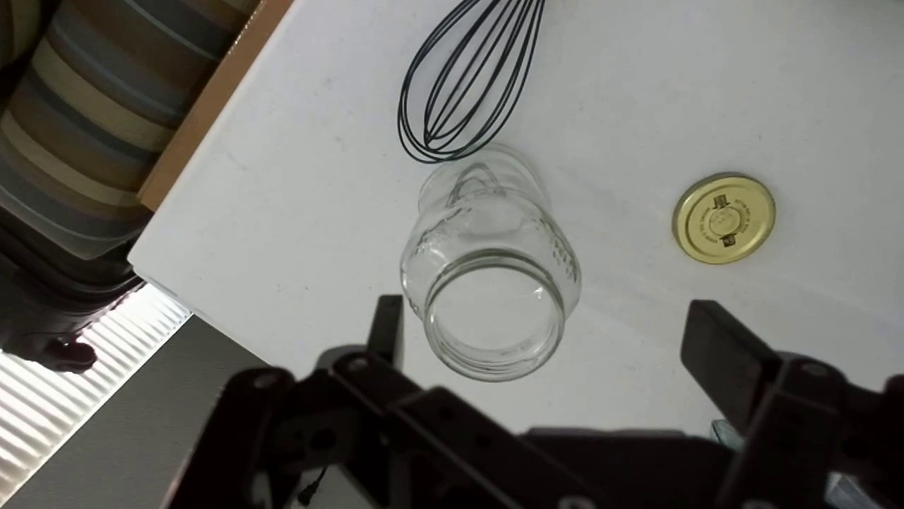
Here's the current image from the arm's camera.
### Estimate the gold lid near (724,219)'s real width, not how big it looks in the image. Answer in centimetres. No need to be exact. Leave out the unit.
7

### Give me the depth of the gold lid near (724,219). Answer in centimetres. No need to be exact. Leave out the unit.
36

